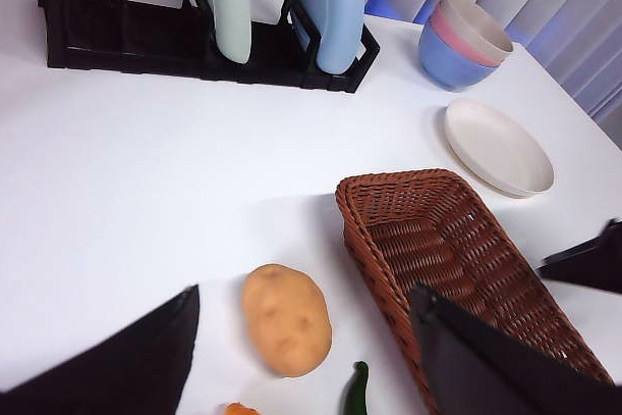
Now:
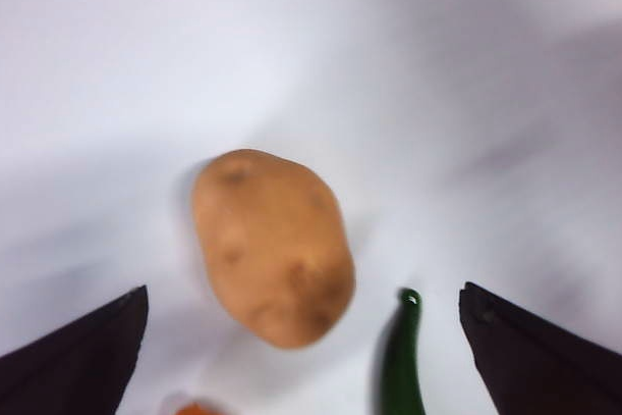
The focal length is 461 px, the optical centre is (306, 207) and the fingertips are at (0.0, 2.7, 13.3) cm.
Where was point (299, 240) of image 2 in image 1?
[306, 306]
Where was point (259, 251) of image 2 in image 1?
[284, 310]
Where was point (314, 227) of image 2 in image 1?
[313, 303]
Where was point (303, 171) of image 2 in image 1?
[307, 276]
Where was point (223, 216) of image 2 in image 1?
[265, 292]
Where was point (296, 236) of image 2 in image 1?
[305, 304]
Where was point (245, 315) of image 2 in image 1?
[275, 346]
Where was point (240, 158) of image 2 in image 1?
[274, 266]
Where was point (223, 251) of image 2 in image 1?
[264, 311]
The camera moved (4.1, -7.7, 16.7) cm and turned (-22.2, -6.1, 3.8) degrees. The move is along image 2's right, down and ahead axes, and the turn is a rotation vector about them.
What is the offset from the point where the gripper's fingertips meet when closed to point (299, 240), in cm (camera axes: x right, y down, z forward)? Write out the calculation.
Match in image 1: (306, 306)
Lens distortion: small
With the camera's turn undone = (306, 306) rotated by (22.2, 6.1, -3.8) degrees = (356, 123)
Parallax in y = 123 - 240 = -117 px
Pixels from centre = 123 - 207 = -84 px
Depth = (focal length * move down - pixels from centre * move ahead) / parallax = (461 * (-7.7) - (-84) * 16.7) / (-117) = (-3549.7 - (-1402.8)) / (-117) = -2146.9 / (-117) = 18.3 cm
Right of the camera = (x - centre x) * depth / focal length = (299 - 306) * 18.3 / 461 = -0.3 cm
Down from the camera = (y - centre y) * depth / focal length = (240 - 207) * 18.3 / 461 = 1.3 cm
Offset = (right, down, depth) - fingertips = (-0.3, 1.3, 18.3) - (0.0, 2.7, 13.3) = (-0.3, -1.4, 5.0) cm
Would closing now pinch that exact spot? no
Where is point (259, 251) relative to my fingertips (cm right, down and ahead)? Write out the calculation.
Match in image 1: (284, 310)
Lens distortion: small
With the camera's turn undone = (284, 310) rotated by (22.2, 6.1, -3.8) degrees = (335, 129)
Parallax in y = 129 - 251 = -122 px
Pixels from centre = 129 - 207 = -78 px
Depth = (focal length * move down - pixels from centre * move ahead) / parallax = (461 * (-7.7) - (-78) * 16.7) / (-122) = (-3549.7 - (-1302.6)) / (-122) = -2247.1 / (-122) = 18.4 cm
Right of the camera = (x - centre x) * depth / focal length = (259 - 306) * 18.4 / 461 = -1.9 cm
Down from the camera = (y - centre y) * depth / focal length = (251 - 207) * 18.4 / 461 = 1.8 cm
Offset = (right, down, depth) - fingertips = (-1.9, 1.8, 18.4) - (0.0, 2.7, 13.3) = (-1.9, -0.9, 5.1) cm
Would closing now pinch that exact spot? no
